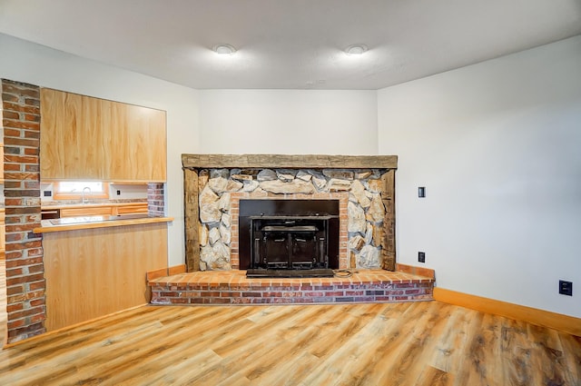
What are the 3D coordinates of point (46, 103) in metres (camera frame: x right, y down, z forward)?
(-2.04, -0.75, 2.19)

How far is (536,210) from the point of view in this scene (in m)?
2.31

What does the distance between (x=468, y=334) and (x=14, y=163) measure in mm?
3877

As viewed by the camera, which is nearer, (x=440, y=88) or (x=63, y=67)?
(x=63, y=67)

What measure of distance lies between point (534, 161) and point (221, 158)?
3.05 meters

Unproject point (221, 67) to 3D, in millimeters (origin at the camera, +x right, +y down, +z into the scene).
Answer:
(-674, -1217, 2547)

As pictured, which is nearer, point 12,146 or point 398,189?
point 12,146

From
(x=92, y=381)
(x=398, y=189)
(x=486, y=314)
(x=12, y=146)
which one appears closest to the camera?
(x=92, y=381)

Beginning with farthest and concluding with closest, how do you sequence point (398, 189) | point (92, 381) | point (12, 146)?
1. point (398, 189)
2. point (12, 146)
3. point (92, 381)

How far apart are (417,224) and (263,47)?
7.95ft

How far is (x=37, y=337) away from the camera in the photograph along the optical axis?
2127mm

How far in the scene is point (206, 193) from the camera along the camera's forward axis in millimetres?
3148

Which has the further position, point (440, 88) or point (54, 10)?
point (440, 88)

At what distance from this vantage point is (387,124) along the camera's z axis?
10.4 feet

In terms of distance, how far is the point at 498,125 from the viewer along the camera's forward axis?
8.13 ft

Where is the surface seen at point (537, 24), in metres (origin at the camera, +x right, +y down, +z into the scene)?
(1.83, -1.24, 1.94)

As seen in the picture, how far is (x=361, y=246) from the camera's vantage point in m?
3.24

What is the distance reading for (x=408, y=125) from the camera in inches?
119

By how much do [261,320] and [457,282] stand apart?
2027 mm

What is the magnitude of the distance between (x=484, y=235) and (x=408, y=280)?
0.84m

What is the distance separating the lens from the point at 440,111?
110 inches

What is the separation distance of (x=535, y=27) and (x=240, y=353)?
10.7 ft

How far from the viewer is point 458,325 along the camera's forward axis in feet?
7.52
